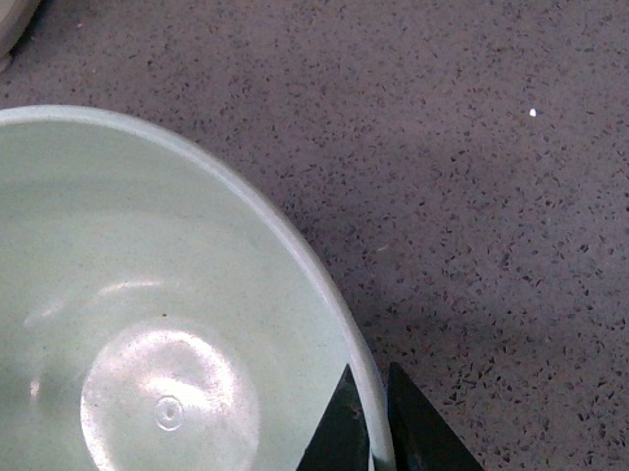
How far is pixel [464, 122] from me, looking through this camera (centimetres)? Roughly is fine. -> I'd say 21 cm.
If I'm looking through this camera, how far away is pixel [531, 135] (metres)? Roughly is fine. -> Roughly 0.21 m.
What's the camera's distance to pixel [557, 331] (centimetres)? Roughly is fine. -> Pixel [557, 331] sits about 18 cm away.
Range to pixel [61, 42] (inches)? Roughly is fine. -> The depth is 10 in.
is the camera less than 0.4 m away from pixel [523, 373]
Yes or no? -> yes
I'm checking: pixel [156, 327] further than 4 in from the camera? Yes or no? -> yes
